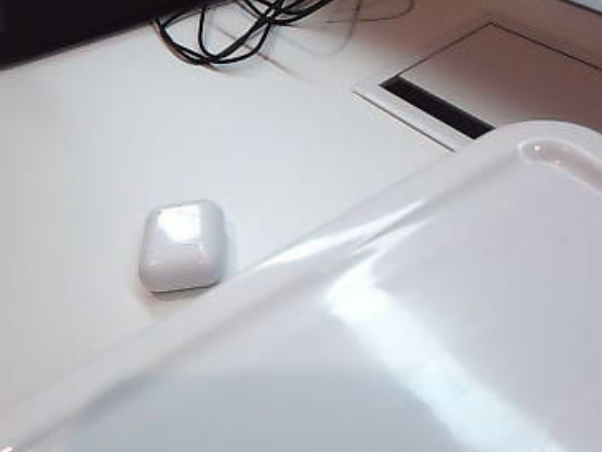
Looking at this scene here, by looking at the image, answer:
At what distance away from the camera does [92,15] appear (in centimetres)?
57.2

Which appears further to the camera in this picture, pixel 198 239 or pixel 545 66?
pixel 545 66

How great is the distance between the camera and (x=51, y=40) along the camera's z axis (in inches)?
22.39

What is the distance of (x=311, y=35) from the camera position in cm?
53.2

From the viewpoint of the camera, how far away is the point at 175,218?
386 mm

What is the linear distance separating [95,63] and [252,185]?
0.206 metres

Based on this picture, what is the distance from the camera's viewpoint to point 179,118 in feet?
1.599

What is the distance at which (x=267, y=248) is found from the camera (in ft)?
1.275

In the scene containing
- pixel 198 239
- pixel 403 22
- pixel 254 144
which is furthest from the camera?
pixel 403 22

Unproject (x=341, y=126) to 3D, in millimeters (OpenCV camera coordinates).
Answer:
(24, -59, 453)

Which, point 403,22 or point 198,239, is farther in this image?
point 403,22

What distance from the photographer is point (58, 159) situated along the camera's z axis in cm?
47.6

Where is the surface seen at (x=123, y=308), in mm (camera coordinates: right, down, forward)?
(-91, 42, 373)

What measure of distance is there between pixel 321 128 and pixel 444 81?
8.2 cm

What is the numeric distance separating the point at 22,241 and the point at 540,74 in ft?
1.050

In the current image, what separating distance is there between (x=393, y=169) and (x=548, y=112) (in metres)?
0.094

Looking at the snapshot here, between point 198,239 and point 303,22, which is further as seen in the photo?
point 303,22

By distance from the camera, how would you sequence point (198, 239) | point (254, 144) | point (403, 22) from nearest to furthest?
point (198, 239) < point (254, 144) < point (403, 22)

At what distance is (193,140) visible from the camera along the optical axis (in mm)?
467

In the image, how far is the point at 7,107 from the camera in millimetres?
531

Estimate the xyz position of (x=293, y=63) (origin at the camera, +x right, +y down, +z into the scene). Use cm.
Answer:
(-0.5, -11.0, 51.2)

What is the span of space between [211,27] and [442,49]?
175 millimetres

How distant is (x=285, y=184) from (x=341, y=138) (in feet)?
0.158
